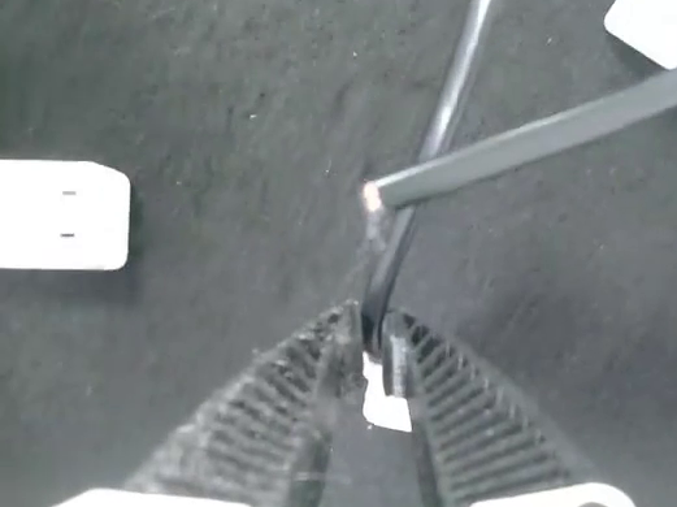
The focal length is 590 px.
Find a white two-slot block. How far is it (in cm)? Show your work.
Location: (59, 213)
Opposite edges: (65, 161), (65, 269)
Size in pixels = 269 - 161 = 108 px
Actual size ≈ 3.3 cm
Depth = focal length · actual size / size in pixels = 590 · 3.3 / 108 = 18.0 cm
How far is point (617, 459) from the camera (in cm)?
18.4
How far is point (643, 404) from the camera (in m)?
0.185
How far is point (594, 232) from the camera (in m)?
0.186
